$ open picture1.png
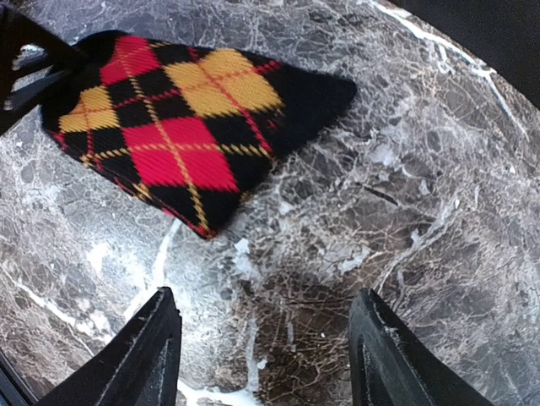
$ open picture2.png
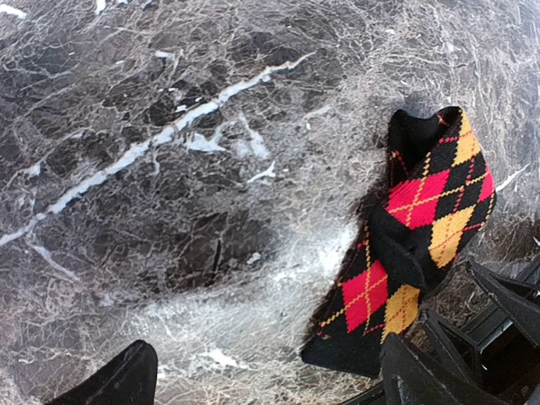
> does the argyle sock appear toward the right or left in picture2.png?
Right.
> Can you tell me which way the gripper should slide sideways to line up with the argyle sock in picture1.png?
Left.
